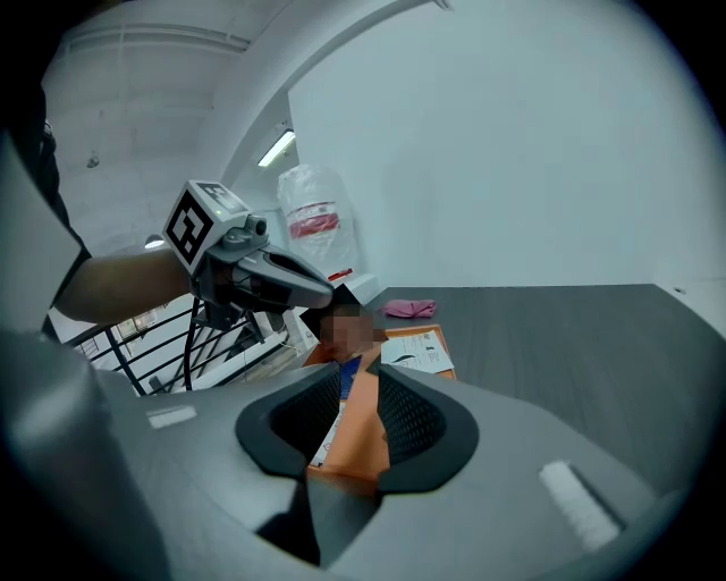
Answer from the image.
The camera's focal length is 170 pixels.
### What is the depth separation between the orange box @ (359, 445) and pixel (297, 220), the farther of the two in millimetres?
384

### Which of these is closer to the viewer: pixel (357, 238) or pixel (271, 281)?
pixel (271, 281)

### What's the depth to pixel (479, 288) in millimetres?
545

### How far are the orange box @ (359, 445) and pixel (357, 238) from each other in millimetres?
741

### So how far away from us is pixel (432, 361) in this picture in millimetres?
209

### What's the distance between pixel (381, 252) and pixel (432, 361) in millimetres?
577

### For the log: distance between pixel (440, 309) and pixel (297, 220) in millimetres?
524

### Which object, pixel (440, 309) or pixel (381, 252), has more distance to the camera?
pixel (381, 252)

